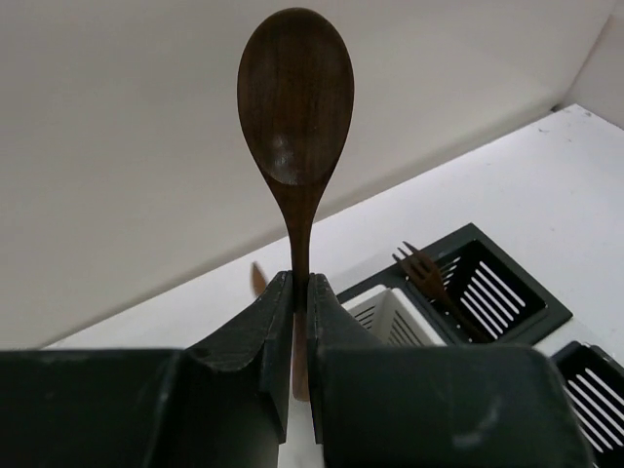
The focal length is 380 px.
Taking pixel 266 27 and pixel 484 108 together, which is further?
pixel 484 108

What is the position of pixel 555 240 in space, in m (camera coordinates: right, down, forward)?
(0.306, 0.001, 0.481)

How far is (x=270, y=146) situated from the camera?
0.117m

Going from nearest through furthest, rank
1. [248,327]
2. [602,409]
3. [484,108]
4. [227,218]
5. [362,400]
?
[362,400], [248,327], [602,409], [227,218], [484,108]

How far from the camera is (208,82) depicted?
1.024ft

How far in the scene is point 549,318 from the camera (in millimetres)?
278

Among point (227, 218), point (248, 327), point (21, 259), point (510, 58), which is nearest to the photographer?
point (248, 327)

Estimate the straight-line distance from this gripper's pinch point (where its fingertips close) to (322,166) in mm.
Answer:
50

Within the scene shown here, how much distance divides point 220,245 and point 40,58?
256 millimetres

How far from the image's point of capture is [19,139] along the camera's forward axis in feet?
0.879

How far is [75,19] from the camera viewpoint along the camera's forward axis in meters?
0.239

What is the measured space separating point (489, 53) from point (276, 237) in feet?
1.176

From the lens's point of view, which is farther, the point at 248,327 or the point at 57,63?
the point at 57,63

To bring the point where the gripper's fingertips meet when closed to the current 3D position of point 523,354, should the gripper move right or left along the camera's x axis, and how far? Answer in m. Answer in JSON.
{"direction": "right", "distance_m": 0.024}

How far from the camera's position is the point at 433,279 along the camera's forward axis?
0.307 meters

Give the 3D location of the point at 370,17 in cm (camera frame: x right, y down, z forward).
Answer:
(5.1, -20.6, 35.1)

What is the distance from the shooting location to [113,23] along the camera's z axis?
0.250m

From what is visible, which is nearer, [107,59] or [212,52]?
[107,59]

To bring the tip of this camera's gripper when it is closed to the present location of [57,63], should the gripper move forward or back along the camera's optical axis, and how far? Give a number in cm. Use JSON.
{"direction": "forward", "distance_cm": 10.0}

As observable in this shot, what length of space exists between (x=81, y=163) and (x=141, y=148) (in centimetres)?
4.7

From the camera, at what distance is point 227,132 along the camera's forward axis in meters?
0.356

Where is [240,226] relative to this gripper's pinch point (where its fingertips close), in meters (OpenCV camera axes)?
(-0.082, -0.031, 0.303)

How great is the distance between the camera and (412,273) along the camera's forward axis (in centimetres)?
30.0

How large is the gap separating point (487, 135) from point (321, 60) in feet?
1.949

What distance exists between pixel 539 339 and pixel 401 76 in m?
0.303

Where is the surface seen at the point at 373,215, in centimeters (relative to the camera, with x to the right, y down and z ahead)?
(7.9, -3.2, 51.4)

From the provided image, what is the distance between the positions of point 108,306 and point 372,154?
0.367 metres
